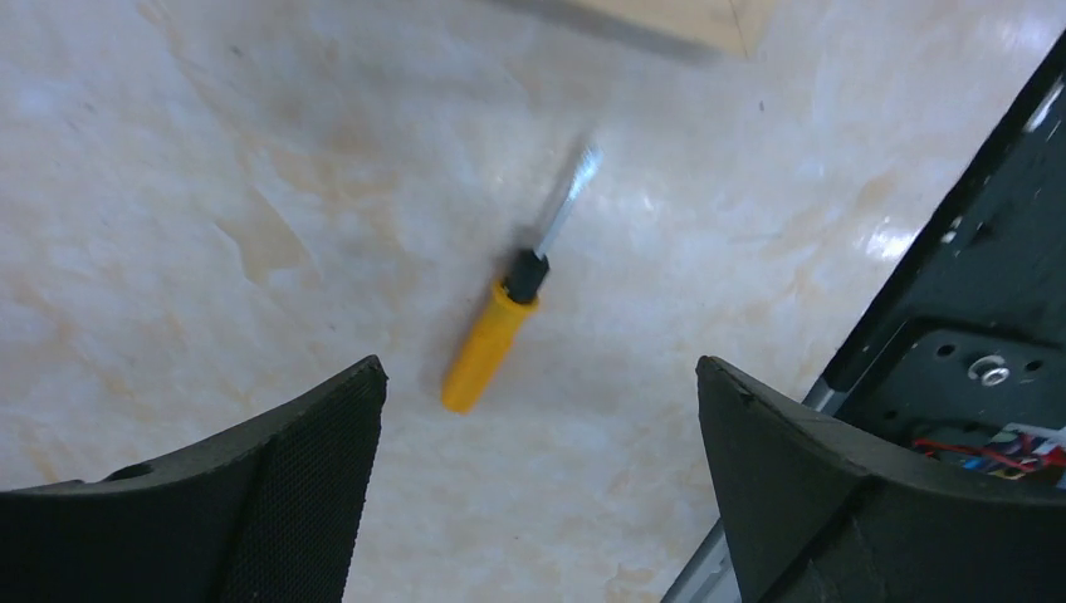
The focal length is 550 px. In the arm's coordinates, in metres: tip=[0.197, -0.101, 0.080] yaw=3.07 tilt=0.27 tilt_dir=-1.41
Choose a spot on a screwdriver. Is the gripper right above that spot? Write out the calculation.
Screwdriver: pixel (512, 295)
Going straight down, the gripper lands at: (553, 249)
Gap right in the image ~ -0.015 m
Gap up in the image ~ -0.014 m
Image right, in the arm's axes = (cos(yaw), sin(yaw)) = (cos(3.07), sin(3.07)) = (-0.997, 0.072)
Image up, in the arm's axes = (-sin(yaw), cos(yaw)) = (-0.072, -0.997)
Move = gap right * image right + gap up * image up = -0.015 * (-0.997, 0.072) + (-0.014) * (-0.072, -0.997) = (0.016, 0.013) m
Target = tip + move = (0.197, -0.101) + (0.016, 0.013) = (0.213, -0.088) m
Length of the move = sqrt(0.016**2 + 0.013**2) = 0.021 m
Lined up (within 0.02 m)? 0.021 >= 0.02, so no
